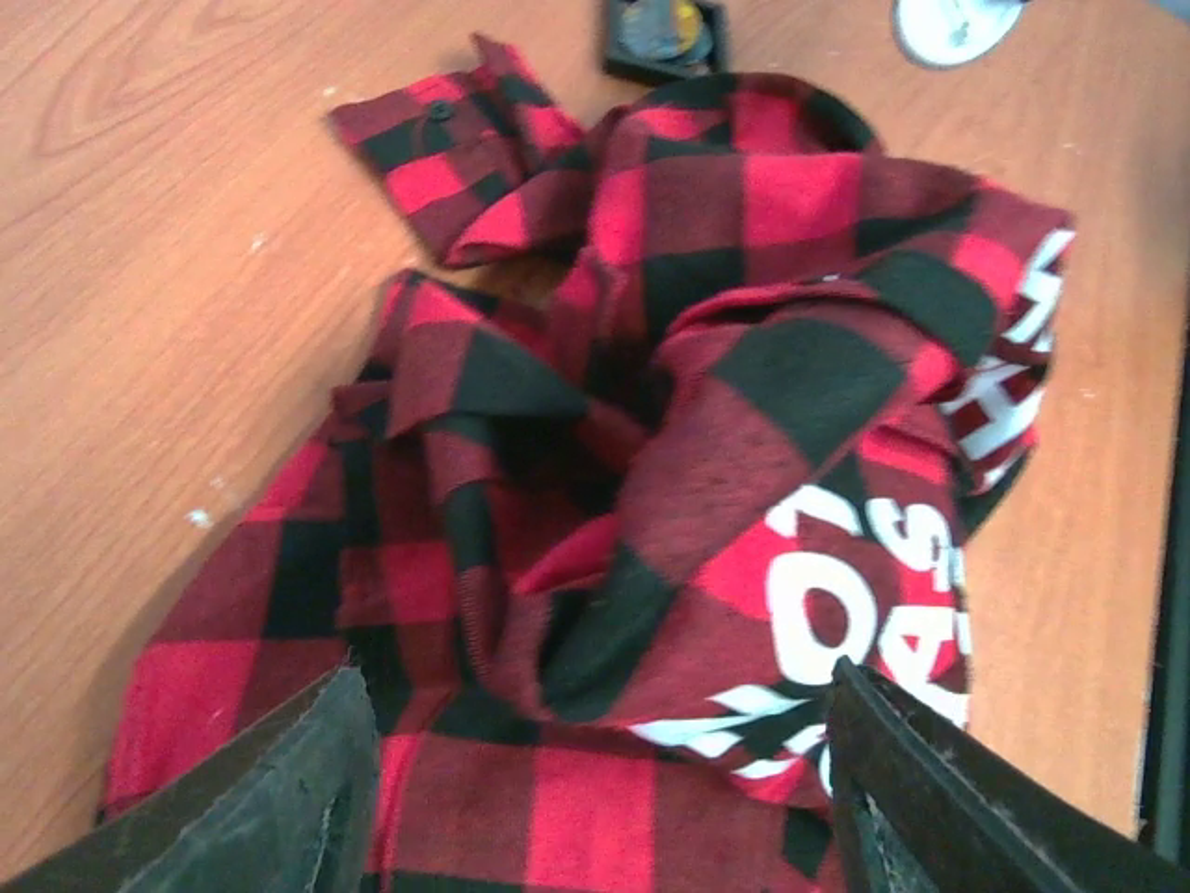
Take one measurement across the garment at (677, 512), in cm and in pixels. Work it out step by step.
Actual size ≈ 21.3 cm
Opposite edges: (331, 412), (956, 593)
Apparent size = sqrt((956 - 331)^2 + (593 - 412)^2) = 651 px
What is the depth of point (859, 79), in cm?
42.7
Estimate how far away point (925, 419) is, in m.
0.241
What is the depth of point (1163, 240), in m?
0.436
